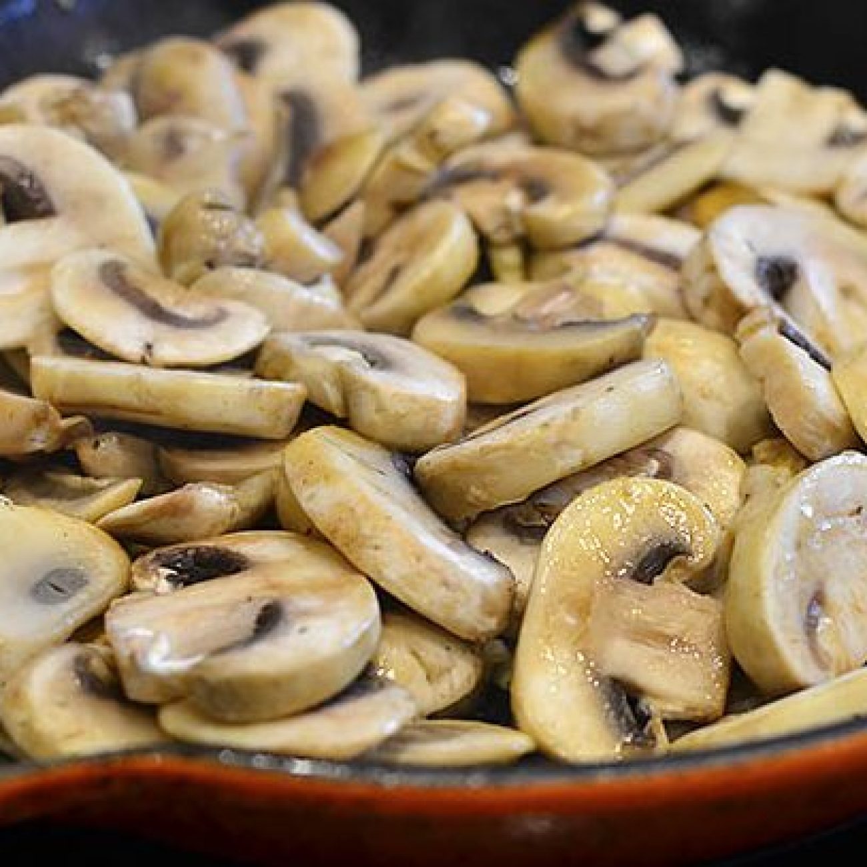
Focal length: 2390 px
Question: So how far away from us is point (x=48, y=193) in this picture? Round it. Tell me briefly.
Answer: About 0.39 meters.

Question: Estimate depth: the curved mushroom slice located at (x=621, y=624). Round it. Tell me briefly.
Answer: 0.32 meters, roughly.

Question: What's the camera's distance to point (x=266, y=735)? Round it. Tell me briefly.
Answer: Looks like 0.29 meters.

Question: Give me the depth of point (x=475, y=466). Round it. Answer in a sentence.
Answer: I'd estimate 0.33 meters.

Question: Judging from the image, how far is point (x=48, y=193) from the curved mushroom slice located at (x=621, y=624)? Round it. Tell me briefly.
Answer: Around 0.13 meters.

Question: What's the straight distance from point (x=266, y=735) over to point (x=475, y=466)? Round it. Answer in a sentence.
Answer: I'd say 0.06 meters.

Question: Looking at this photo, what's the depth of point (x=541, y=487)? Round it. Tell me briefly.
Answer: About 0.34 meters from the camera.

